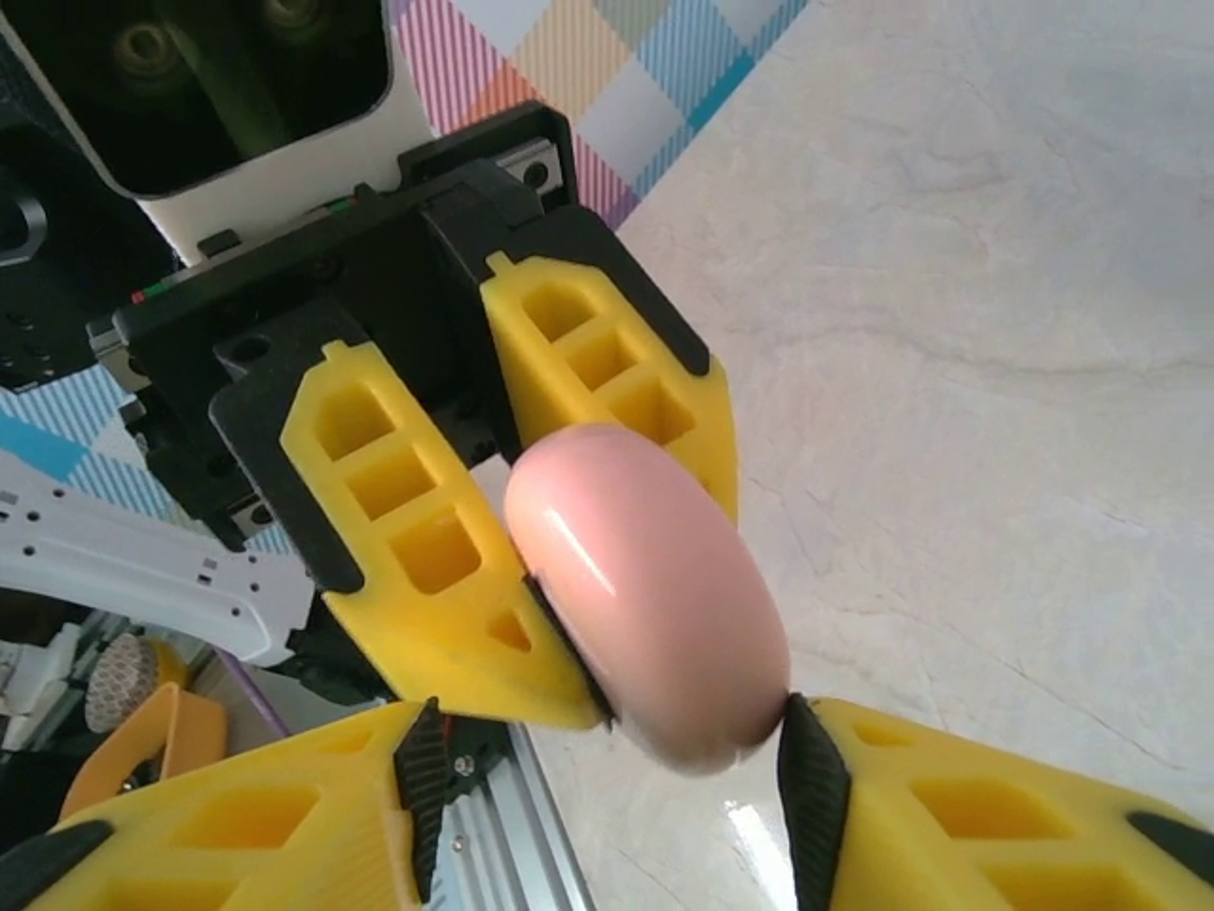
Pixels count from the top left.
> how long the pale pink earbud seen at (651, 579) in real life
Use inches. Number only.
2
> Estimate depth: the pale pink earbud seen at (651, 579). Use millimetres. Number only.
85
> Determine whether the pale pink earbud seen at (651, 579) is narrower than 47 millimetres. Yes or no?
Yes
